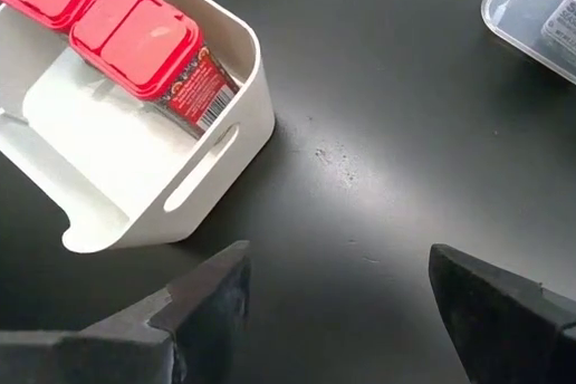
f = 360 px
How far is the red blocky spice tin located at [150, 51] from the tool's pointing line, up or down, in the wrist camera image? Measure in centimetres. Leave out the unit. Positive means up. 5.9
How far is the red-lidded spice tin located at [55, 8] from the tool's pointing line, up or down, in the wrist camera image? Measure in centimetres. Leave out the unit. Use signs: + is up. 8.2
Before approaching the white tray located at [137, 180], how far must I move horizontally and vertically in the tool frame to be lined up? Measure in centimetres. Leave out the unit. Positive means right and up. (-13.3, -2.5)
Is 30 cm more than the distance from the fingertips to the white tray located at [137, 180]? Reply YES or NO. YES
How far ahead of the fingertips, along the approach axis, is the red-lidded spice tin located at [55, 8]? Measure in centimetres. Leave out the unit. 12.1
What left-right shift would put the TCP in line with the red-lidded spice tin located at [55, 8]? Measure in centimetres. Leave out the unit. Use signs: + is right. -14.8
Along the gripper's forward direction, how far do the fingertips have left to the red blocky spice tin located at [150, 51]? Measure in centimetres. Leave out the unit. 9.4
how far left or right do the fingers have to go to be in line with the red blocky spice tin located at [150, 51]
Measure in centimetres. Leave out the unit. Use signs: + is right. -8.8
